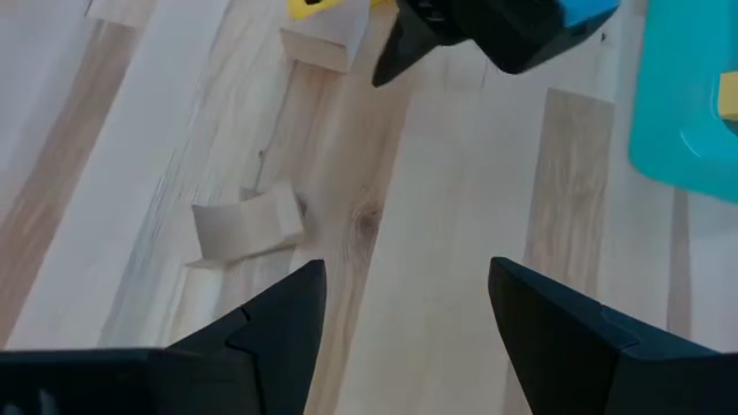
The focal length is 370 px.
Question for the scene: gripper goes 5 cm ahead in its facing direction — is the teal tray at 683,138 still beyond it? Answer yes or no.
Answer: Yes
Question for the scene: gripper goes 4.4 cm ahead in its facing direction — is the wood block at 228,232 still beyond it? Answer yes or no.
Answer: Yes
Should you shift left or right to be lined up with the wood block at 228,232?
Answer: Left
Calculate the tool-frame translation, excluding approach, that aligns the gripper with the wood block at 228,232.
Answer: Left: 9.1 cm / down: 2.7 cm
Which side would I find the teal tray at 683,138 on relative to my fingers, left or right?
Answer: Right
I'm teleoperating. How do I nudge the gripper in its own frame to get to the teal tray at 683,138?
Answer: Right: 15.3 cm / up: 2.5 cm / forward: 10.0 cm
